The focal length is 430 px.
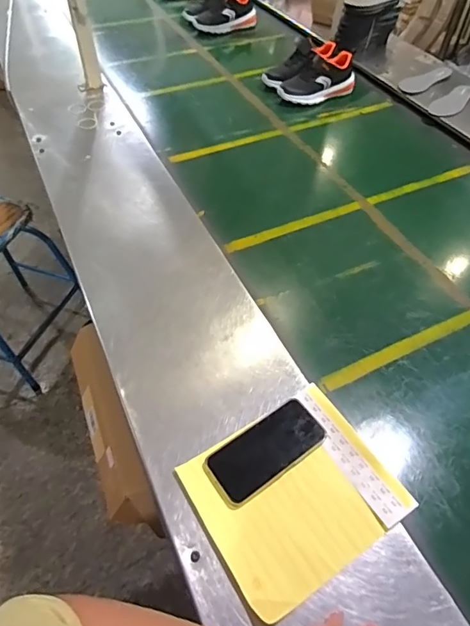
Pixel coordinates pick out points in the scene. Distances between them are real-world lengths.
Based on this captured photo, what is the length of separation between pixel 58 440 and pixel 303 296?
0.889m

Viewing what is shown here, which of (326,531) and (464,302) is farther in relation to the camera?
(464,302)

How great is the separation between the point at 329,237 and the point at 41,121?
0.794 meters

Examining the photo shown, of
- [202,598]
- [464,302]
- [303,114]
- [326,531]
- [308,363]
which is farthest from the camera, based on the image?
[303,114]

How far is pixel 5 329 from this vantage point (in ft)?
4.940

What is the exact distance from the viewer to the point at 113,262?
80.2 cm

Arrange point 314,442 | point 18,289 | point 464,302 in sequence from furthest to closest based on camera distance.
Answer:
point 18,289, point 464,302, point 314,442

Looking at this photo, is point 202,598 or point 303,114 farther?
point 303,114

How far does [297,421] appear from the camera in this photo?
616mm

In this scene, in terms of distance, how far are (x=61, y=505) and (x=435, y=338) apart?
3.347 ft

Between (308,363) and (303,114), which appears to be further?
(303,114)

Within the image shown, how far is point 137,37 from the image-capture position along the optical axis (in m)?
1.500

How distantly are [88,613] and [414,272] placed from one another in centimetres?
75.9

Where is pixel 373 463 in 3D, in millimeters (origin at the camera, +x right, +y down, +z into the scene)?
(186, 201, 582)

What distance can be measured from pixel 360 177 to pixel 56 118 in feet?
2.860

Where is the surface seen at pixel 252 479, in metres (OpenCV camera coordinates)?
(0.023, 0.217, 0.566)

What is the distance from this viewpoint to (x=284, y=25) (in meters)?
1.810

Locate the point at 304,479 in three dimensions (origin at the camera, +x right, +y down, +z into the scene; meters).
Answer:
(0.092, 0.219, 0.573)

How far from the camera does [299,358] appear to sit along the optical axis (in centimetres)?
72.6

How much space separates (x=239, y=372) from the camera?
2.250ft

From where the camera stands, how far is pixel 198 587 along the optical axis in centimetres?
49.2

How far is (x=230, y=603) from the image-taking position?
482mm

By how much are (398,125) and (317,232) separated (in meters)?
0.567
